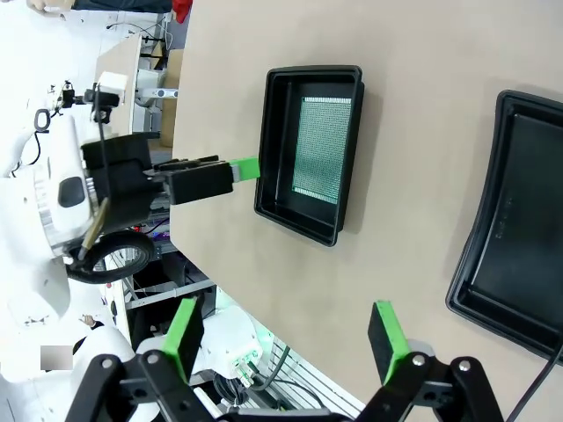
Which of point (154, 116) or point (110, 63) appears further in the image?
point (154, 116)

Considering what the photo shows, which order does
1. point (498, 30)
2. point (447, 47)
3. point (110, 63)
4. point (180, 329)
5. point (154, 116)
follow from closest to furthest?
point (180, 329), point (498, 30), point (447, 47), point (110, 63), point (154, 116)

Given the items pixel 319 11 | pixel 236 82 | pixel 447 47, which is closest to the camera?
pixel 447 47

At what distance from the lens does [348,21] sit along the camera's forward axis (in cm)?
30.5

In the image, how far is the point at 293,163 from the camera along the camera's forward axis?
1.301 ft

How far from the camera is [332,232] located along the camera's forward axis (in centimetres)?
32.8

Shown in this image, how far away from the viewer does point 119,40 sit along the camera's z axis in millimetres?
2451

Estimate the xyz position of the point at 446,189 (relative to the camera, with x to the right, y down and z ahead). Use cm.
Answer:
(15.1, -2.7, 26.3)

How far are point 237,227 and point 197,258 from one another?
17.2 cm

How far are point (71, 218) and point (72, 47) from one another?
10.072ft

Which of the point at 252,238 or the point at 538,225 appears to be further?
the point at 252,238

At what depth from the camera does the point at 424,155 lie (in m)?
0.274

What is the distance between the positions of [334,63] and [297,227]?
198 mm

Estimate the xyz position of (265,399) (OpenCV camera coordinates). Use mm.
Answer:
(-43, 456, 705)

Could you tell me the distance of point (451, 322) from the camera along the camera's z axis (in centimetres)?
26.9

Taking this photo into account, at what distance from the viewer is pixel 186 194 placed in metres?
0.262

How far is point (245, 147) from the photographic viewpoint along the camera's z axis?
0.465 meters

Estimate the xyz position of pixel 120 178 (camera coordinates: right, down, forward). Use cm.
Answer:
(-13.9, -3.4, 24.6)

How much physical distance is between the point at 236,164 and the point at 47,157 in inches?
6.90

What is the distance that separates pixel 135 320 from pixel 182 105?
74.94 inches

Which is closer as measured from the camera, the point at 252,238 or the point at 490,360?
the point at 490,360

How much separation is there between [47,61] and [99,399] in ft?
10.486

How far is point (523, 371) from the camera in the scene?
8.29 inches
